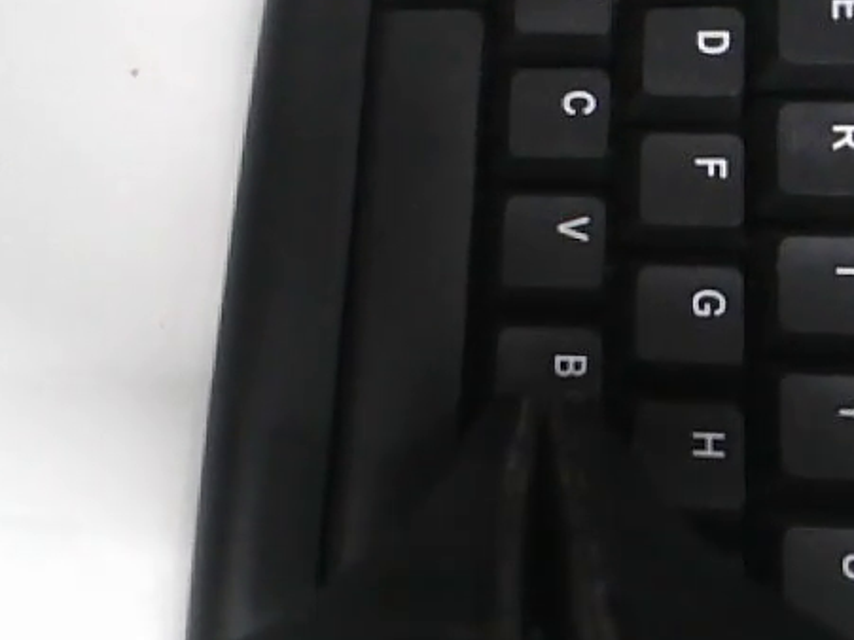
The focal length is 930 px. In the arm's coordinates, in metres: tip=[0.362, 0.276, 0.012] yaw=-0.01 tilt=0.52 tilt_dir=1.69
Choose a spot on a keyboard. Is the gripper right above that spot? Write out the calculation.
Keyboard: at (729, 137)
Going straight down, the gripper lands at: (542, 508)
Gap right in the picture ≈ 0.026 m
Gap up in the picture ≈ 0.051 m
Picture right, in the arm's axes = (cos(yaw), sin(yaw)) = (cos(-0.01), sin(-0.01)) = (1.000, -0.010)
Picture up, in the arm's axes = (-sin(yaw), cos(yaw)) = (0.010, 1.000)
Move = gap right × picture right + gap up × picture up = 0.026 × (1.000, -0.010) + 0.051 × (0.010, 1.000) = (0.027, 0.051) m
New position = tip + move = (0.362, 0.276) + (0.027, 0.051) = (0.389, 0.327) m
Distance to move = √(0.027² + 0.051²) = 0.058 m
Lined up (within 0.02 m)? 0.058 ≥ 0.02, so no
